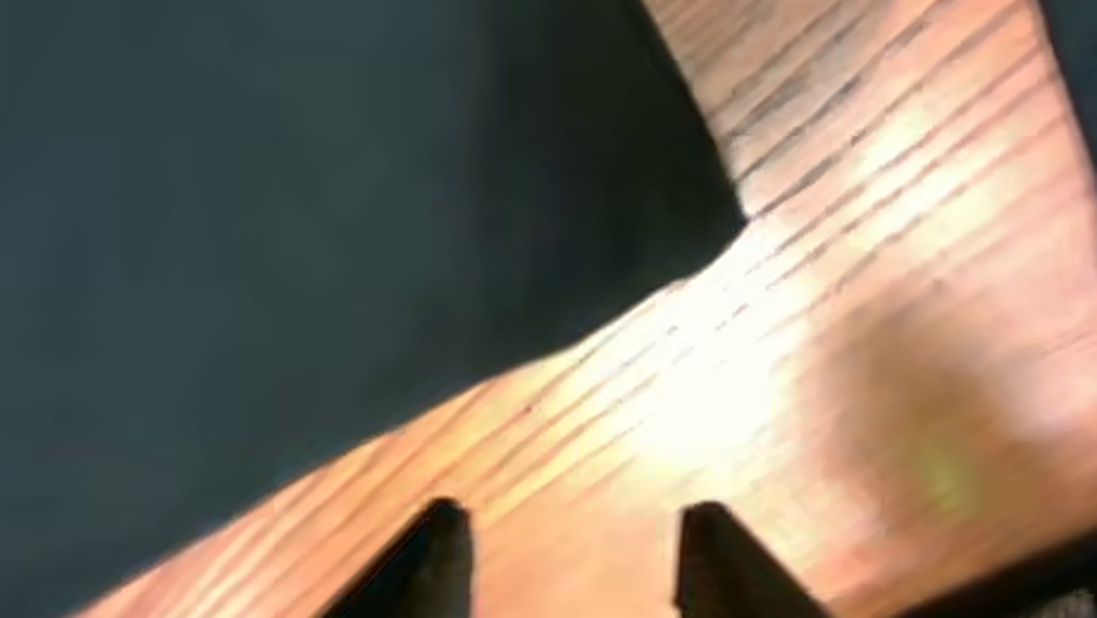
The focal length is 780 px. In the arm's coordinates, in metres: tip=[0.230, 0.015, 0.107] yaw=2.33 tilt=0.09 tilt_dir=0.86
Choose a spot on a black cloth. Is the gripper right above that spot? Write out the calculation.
Black cloth: pixel (270, 153)
Going straight down, the gripper lands at: (571, 176)
Offset right in the picture ≈ -0.074 m
Offset up in the picture ≈ 0.005 m
Picture right, in the arm's axes = (cos(yaw), sin(yaw)) = (cos(2.33), sin(2.33)) = (-0.688, 0.725)
Picture up, in the arm's axes = (-sin(yaw), cos(yaw)) = (-0.725, -0.688)
Move = offset right × picture right + offset up × picture up = -0.074 × (-0.688, 0.725) + 0.005 × (-0.725, -0.688) = (0.047, -0.057) m
Goal = tip + move = (0.230, 0.015) + (0.047, -0.057) = (0.277, -0.042) m
Length of the move = √(0.047² + (-0.057)²) = 0.074 m
Lined up (within 0.02 m)? 0.074 ≥ 0.02, so no
